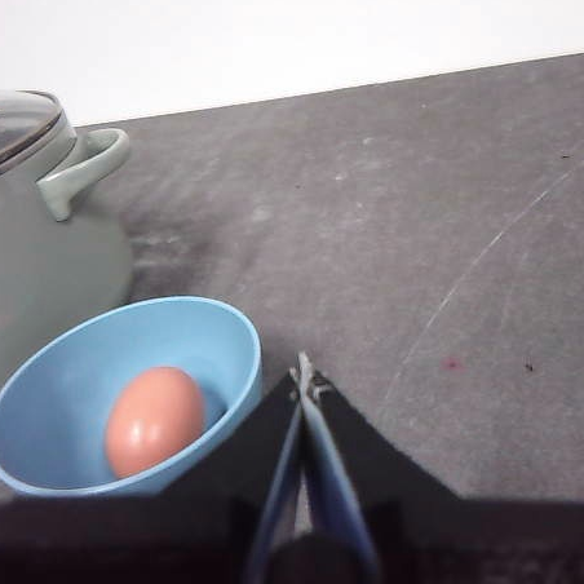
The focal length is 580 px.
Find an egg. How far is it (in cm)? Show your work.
Location: (158, 412)
Opposite edges: (105, 440), (200, 392)
Size in pixels = √((200 - 105)² + (440 - 392)²) = 106 px
Actual size ≈ 4.7 cm
Depth = focal length · actual size / size in pixels = 580 · 4.7 / 106 = 25.7 cm
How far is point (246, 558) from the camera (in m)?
0.068
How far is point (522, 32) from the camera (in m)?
0.681
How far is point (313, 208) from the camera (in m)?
0.481
